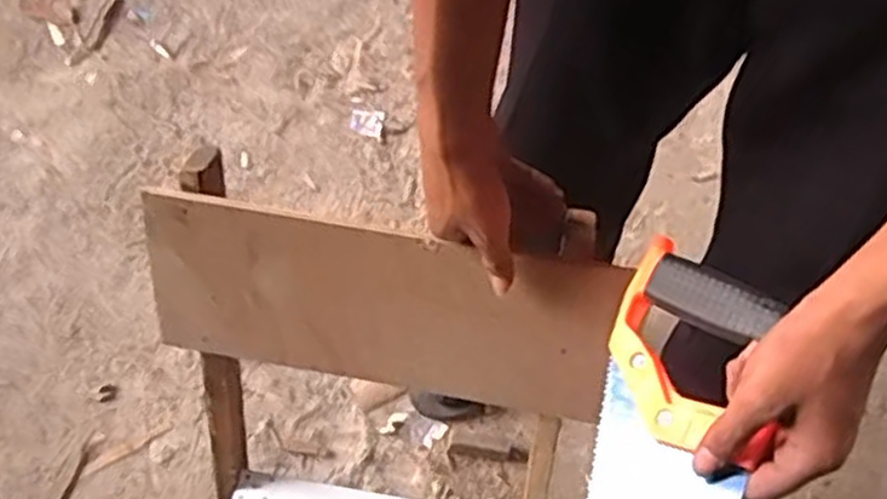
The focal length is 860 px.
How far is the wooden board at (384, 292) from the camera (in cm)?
70.0
